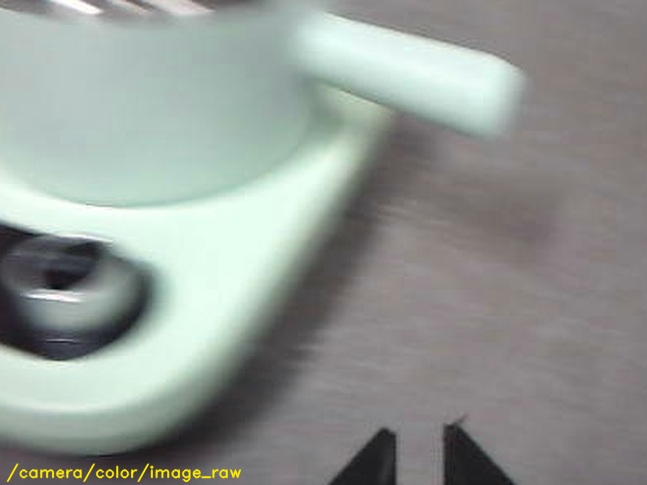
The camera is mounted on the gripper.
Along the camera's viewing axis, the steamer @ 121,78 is 10.7 inches out.
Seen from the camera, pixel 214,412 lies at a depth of 11.9 inches.
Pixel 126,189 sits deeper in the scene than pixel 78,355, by 2.1 inches.
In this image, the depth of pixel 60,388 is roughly 9.5 inches.
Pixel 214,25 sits 10.6 inches from the camera.
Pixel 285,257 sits 11.8 inches from the camera.
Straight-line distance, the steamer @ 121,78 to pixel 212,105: 1.3 inches.
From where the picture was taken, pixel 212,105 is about 11.4 inches away.
